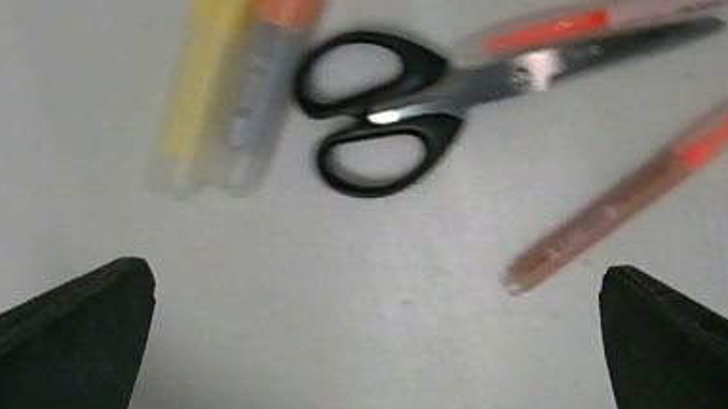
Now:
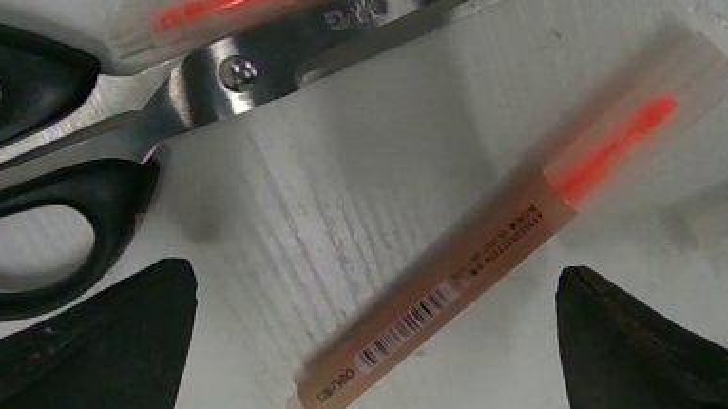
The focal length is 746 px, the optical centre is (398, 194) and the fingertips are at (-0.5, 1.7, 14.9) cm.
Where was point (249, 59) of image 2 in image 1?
[526, 69]
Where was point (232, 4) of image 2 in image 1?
[525, 41]
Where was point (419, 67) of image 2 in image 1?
[614, 86]
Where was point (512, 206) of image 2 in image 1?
[654, 166]
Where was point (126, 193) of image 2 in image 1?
[446, 132]
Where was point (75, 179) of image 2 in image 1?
[422, 121]
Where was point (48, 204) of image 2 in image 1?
[405, 133]
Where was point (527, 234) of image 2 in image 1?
[660, 182]
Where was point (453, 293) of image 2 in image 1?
[613, 212]
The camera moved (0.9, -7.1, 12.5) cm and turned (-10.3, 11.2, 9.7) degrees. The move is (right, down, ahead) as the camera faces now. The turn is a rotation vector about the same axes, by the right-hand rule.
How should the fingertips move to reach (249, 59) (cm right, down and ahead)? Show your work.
Match in image 1: (526, 69)
Lens distortion: small
Without the rotation = (526, 69) rotated by (10.3, -11.2, -9.7) degrees = (347, -81)
Disparity in y = -81 - 59 = -140 px
Pixels from centre = -81 - 194 = -275 px
Depth = (focal length * move down - pixels from centre * move ahead) / disparity = (746 * (-7.1) - (-275) * 12.5) / (-140) = (-5296.6 - (-3437.5)) / (-140) = -1859.1 / (-140) = 13.3 cm
Right of the camera = (x - centre x) * depth / focal length = (249 - 398) * 13.3 / 746 = -2.7 cm
Down from the camera = (y - centre y) * depth / focal length = (59 - 194) * 13.3 / 746 = -2.4 cm
Offset = (right, down, depth) - fingertips = (-2.7, -2.4, 13.3) - (-0.5, 1.7, 14.9) = (-2.2, -4.1, -1.6) cm
If I closed now, would that point be between the fingertips? no
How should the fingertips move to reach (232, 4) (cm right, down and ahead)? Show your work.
Match in image 1: (525, 41)
Lens distortion: small
Without the rotation = (525, 41) rotated by (10.3, -11.2, -9.7) degrees = (341, -111)
Disparity in y = -111 - 4 = -115 px
Pixels from centre = -111 - 194 = -305 px
Depth = (focal length * move down - pixels from centre * move ahead) / disparity = (746 * (-7.1) - (-305) * 12.5) / (-115) = (-5296.6 - (-3812.5)) / (-115) = -1484.1 / (-115) = 12.9 cm
Right of the camera = (x - centre x) * depth / focal length = (232 - 398) * 12.9 / 746 = -2.9 cm
Down from the camera = (y - centre y) * depth / focal length = (4 - 194) * 12.9 / 746 = -3.3 cm
Offset = (right, down, depth) - fingertips = (-2.9, -3.3, 12.9) - (-0.5, 1.7, 14.9) = (-2.4, -5.0, -2.0) cm
If I closed now, would that point be between the fingertips? no
